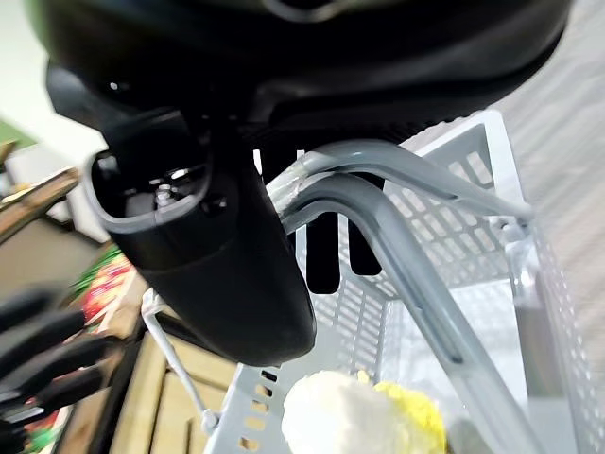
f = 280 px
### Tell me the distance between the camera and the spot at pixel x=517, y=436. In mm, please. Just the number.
90

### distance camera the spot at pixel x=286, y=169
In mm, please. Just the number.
82

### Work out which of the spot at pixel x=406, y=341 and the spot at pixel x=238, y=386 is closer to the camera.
spot at pixel x=238, y=386

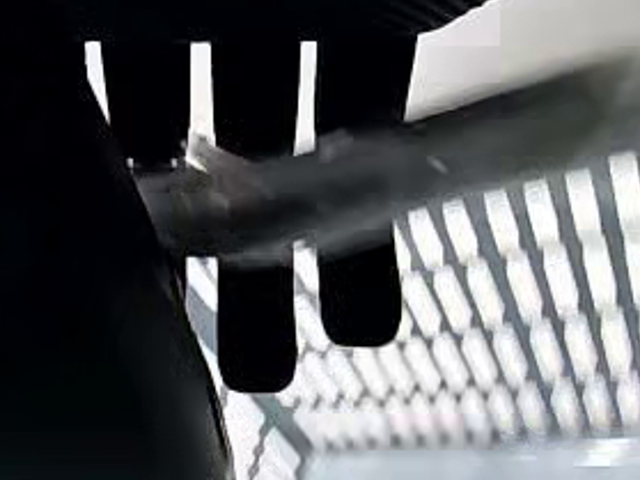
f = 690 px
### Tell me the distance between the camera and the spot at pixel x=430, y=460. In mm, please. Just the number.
392

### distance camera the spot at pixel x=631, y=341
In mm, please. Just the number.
335

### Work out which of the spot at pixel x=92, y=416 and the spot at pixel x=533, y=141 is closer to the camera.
spot at pixel x=92, y=416

